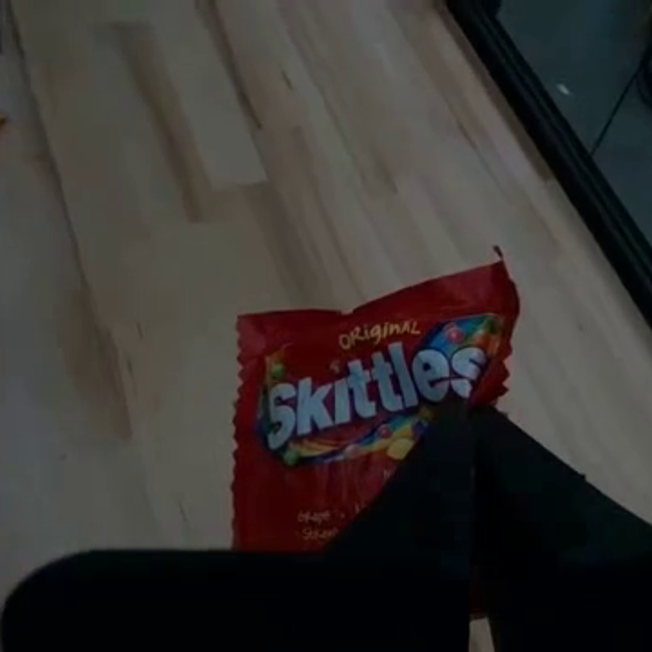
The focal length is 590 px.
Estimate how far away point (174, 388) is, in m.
0.346
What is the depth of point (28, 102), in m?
0.406
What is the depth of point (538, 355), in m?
0.436
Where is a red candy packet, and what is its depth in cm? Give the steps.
Pixel: (348, 373)
Opposite edges: (236, 442), (503, 385)
Span in the image = √((503 − 236)² + (442 − 385)²) = 273 px
Physical span ≈ 5.7 cm
Depth = focal length × physical span ÷ span in the image = 590 × 5.7 ÷ 273 = 12.3 cm
